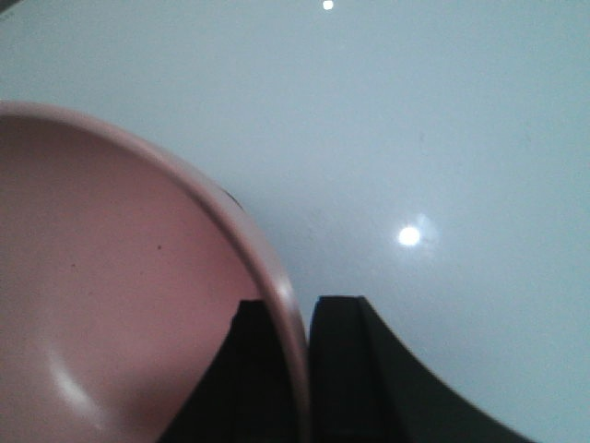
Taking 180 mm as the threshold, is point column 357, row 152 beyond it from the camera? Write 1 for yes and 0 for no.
1
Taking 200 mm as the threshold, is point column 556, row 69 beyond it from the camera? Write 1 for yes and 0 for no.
1
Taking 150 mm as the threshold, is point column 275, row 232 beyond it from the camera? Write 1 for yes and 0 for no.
1
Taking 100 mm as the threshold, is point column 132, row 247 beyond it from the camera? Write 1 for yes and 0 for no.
1
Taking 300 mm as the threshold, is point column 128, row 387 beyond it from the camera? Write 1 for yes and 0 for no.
0
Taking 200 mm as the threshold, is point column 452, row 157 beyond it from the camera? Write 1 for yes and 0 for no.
1
